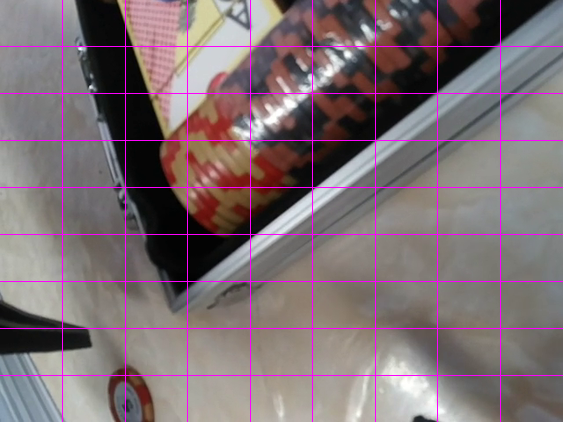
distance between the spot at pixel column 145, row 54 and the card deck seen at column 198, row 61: 36 mm
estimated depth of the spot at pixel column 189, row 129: 127 mm
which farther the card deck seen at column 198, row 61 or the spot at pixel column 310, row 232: the card deck seen at column 198, row 61
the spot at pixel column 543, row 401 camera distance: 104 mm
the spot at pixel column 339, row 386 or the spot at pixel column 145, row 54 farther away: the spot at pixel column 145, row 54
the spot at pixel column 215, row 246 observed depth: 149 mm
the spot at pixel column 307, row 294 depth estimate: 153 mm
